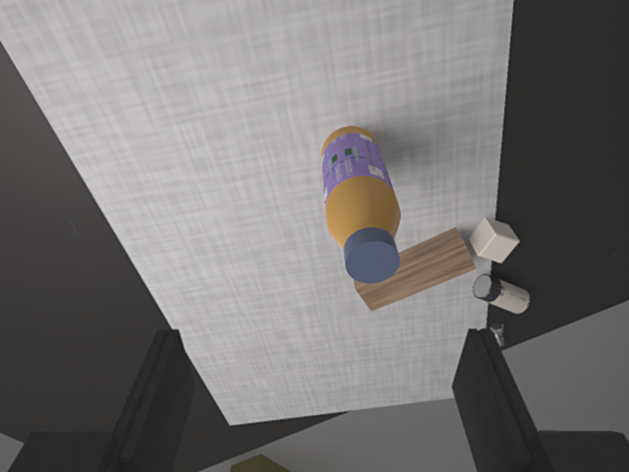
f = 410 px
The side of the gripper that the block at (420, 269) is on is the right.
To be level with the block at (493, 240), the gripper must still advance 231 mm.
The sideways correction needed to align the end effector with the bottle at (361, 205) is 23 mm right.
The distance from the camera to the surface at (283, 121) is 319 mm.
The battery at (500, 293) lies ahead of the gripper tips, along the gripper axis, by 236 mm.
